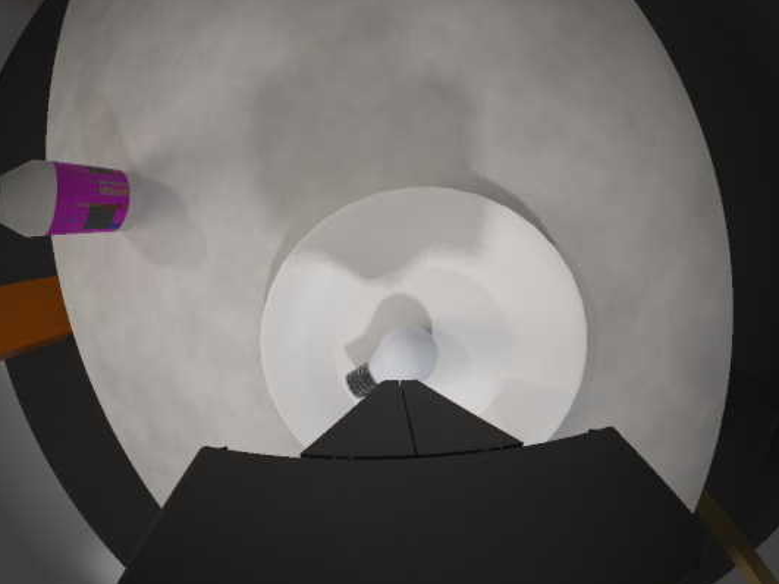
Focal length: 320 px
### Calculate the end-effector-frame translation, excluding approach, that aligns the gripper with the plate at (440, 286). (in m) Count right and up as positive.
[+0.027, +0.031]

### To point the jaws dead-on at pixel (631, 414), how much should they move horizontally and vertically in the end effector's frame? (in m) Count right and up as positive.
[+0.183, -0.060]

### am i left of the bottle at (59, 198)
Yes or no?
no

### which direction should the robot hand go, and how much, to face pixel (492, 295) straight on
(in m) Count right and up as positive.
[+0.057, +0.027]

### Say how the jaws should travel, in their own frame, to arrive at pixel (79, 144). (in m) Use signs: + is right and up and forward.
[-0.331, +0.173, +0.137]

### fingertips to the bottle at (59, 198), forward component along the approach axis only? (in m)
0.028

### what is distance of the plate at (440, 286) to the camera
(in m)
0.174

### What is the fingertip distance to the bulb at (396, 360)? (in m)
0.031

